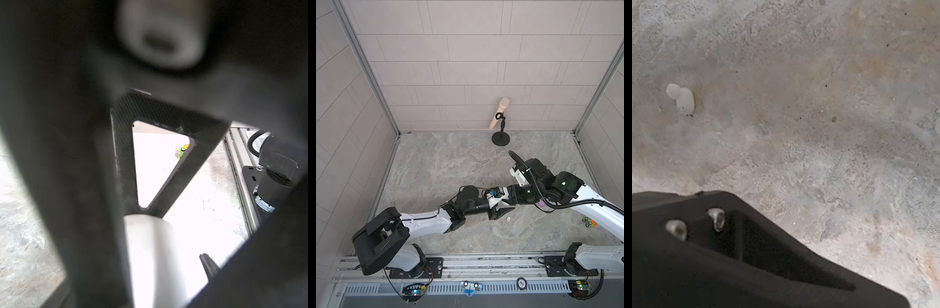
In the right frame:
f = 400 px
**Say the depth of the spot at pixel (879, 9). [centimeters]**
~29 centimeters

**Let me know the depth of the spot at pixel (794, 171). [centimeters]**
~32 centimeters

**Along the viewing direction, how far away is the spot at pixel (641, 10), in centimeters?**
~42 centimeters

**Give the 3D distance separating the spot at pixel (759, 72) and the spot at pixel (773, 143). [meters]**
~0.06 meters

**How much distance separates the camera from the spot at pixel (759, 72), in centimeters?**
~34 centimeters

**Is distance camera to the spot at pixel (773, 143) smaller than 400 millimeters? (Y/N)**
Y

